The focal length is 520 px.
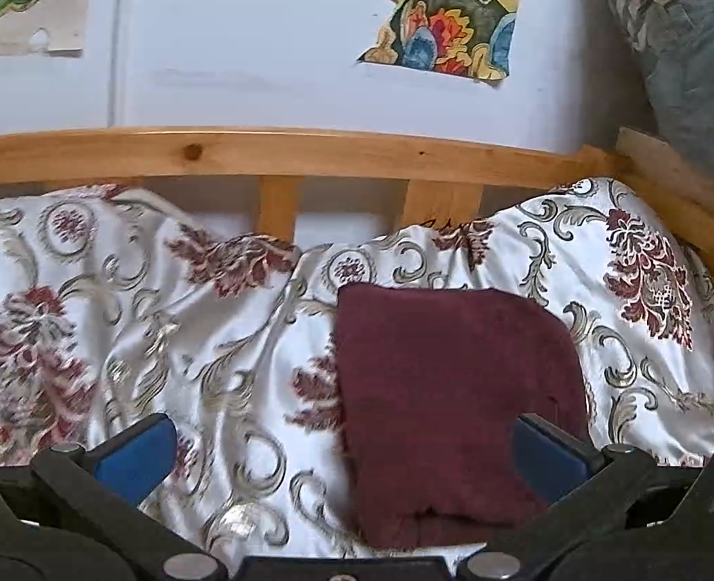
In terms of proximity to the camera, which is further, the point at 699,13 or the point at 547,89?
the point at 547,89

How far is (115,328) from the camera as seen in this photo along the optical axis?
44.6 cm

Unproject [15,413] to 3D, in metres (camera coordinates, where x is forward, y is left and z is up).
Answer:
(0.320, 0.255, -0.092)

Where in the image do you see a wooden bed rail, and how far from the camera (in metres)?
(213, 155), 0.561 metres

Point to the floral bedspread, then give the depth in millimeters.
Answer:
[13, 315], 373 millimeters

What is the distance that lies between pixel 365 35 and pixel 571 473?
2.086 feet

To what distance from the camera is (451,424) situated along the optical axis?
40.0cm

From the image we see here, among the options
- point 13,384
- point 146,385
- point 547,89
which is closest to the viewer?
point 13,384

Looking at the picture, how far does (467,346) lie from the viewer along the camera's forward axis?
1.521ft

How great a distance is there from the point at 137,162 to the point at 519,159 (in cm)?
50.4

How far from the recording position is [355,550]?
13.25 inches

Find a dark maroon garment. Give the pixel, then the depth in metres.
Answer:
(448, 404), 0.416 metres

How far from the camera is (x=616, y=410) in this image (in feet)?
1.554

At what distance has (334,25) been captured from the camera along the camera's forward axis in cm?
60.0

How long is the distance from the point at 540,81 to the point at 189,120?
0.525 meters

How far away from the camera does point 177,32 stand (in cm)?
54.0

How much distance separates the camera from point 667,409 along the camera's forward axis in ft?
1.496

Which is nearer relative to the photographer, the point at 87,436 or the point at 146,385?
the point at 87,436

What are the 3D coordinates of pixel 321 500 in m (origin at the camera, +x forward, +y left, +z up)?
(0.367, 0.026, -0.157)

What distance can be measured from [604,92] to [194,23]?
0.661 meters
